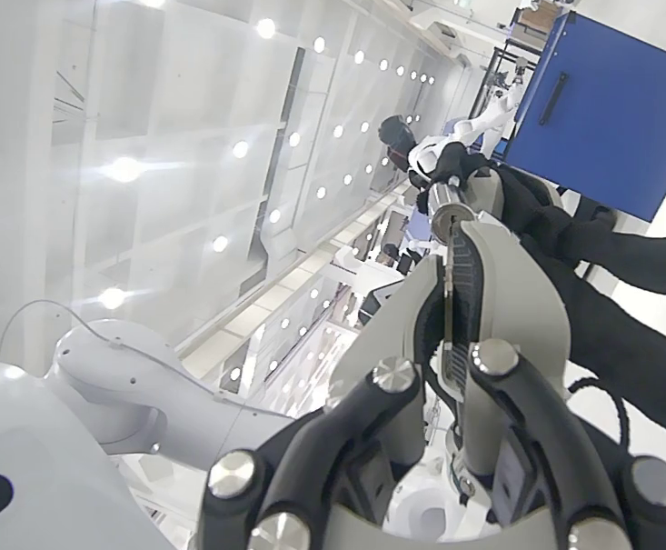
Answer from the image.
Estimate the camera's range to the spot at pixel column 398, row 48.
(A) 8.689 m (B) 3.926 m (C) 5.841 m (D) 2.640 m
C
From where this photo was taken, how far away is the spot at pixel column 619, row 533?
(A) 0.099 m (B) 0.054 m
B
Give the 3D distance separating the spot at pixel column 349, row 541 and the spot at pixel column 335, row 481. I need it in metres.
0.011 m
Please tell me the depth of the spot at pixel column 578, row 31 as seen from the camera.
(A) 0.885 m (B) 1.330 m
A
